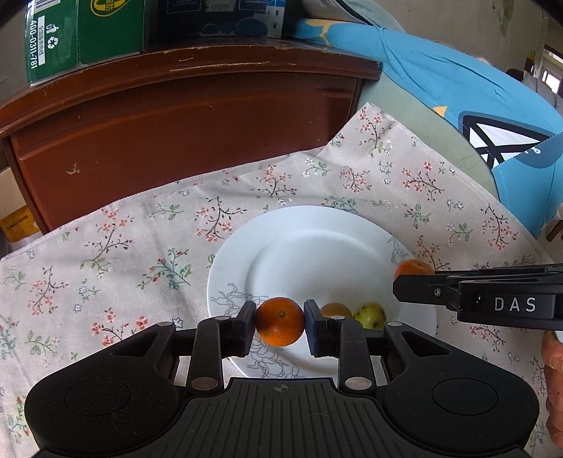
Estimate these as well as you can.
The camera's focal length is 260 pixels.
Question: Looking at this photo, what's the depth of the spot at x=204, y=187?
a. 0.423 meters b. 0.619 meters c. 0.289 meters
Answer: c.

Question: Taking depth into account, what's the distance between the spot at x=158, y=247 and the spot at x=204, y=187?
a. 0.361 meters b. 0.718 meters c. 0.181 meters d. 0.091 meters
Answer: d.

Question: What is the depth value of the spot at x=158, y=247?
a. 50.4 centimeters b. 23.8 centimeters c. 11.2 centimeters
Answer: b.

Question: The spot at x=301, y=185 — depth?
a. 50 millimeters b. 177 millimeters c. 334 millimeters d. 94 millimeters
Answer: c.

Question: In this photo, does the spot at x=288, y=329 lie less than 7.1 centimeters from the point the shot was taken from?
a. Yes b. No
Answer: b.

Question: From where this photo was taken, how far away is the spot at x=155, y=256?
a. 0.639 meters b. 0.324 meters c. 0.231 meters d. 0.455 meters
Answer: c.

